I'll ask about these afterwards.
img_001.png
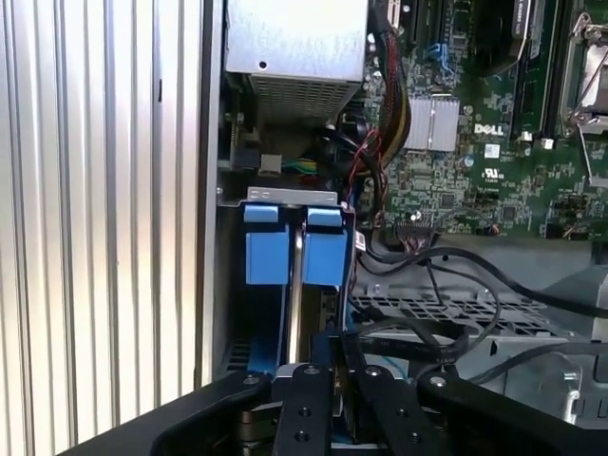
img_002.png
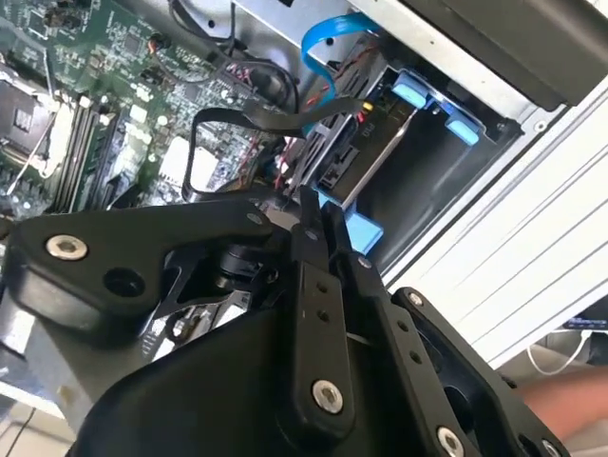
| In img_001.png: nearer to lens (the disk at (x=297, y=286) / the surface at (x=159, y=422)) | the surface at (x=159, y=422) |
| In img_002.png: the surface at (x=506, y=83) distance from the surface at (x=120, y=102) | 31.0 cm |
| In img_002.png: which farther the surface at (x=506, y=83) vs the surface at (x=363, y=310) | the surface at (x=506, y=83) |
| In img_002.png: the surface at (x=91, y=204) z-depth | 38.2 cm |
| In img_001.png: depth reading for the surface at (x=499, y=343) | 26.1 cm |
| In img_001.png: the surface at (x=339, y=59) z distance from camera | 17.0 cm |
